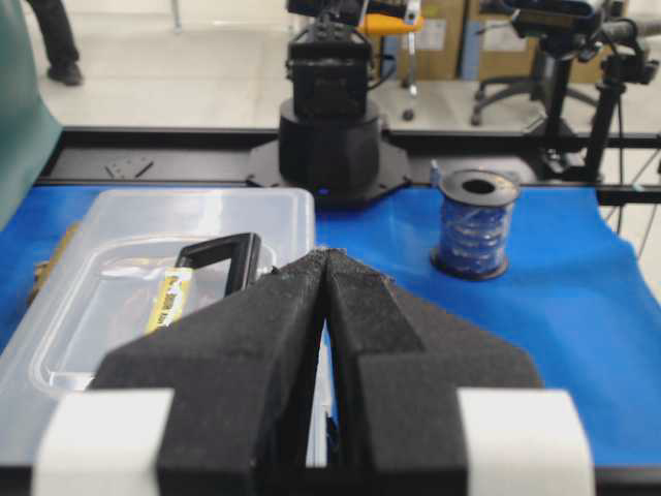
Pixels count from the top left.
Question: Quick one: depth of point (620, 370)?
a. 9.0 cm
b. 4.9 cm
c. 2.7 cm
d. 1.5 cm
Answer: a

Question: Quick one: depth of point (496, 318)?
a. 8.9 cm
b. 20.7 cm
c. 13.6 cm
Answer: c

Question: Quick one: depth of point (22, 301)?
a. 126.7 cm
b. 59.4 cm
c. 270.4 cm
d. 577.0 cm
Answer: b

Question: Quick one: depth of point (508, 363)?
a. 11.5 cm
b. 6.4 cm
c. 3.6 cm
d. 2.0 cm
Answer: b

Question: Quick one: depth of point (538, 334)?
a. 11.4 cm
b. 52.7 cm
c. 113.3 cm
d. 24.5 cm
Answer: a

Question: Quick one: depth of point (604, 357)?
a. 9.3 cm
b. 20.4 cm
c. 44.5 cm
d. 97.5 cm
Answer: a

